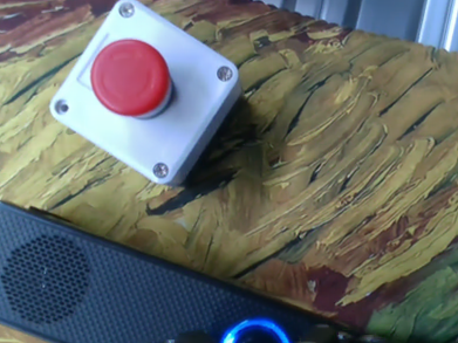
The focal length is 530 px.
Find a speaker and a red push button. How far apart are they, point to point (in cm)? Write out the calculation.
Speaker: at (61, 283), depth: about 27.0 cm
Red push button: at (131, 83), depth: about 22.9 cm
Gap across the image: about 10.4 cm
Depth gap = 27.0 - 22.9 = 4.1 cm
Distance = sqrt(gap across the image^2 + depth gap^2) = sqrt(10.4^2 + 4.1^2) = 11.2 cm
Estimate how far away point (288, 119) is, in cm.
32.4
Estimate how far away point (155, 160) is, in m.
0.258
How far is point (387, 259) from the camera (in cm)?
32.1
